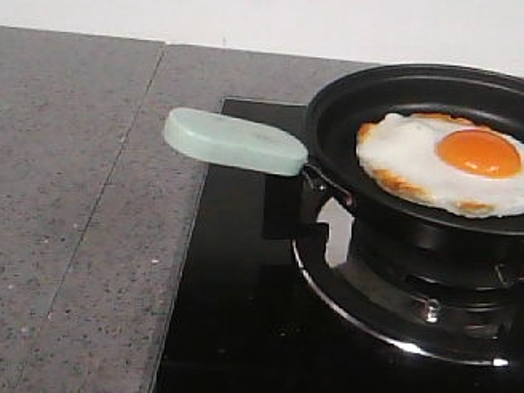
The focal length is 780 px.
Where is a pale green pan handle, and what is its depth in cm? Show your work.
Pixel: (216, 139)
Opposite edges: (163, 128), (306, 156)
Size in pixels = sqrt((306 - 163)**2 + (156 - 128)**2) = 146 px
Physical size ~ 6.3 cm
Depth = focal length * physical size / size in pixels = 780 * 6.3 / 146 = 33.7 cm
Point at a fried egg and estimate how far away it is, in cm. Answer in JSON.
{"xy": [457, 165], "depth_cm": 39.5}
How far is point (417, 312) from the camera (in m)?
0.394
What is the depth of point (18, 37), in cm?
66.1
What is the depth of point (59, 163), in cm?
50.8
